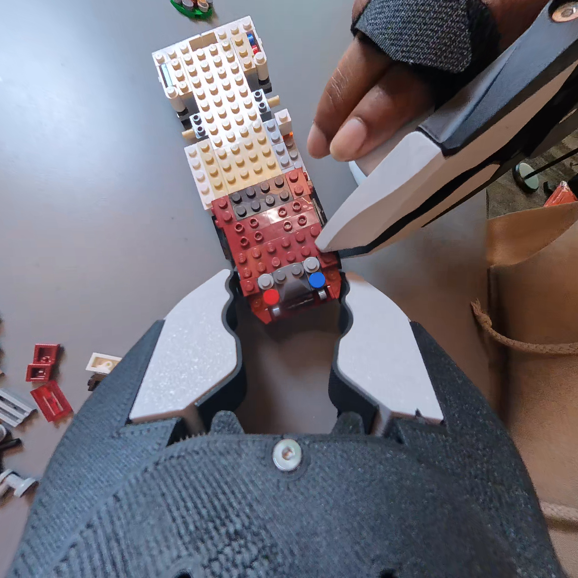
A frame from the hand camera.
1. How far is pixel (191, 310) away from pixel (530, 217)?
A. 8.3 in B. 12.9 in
B
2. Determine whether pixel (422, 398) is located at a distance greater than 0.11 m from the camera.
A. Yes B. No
B
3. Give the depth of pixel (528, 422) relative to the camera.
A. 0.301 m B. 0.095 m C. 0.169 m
C
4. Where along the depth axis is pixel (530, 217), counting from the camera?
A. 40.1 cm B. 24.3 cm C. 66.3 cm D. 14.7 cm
B
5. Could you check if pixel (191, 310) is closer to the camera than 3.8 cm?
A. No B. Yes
A
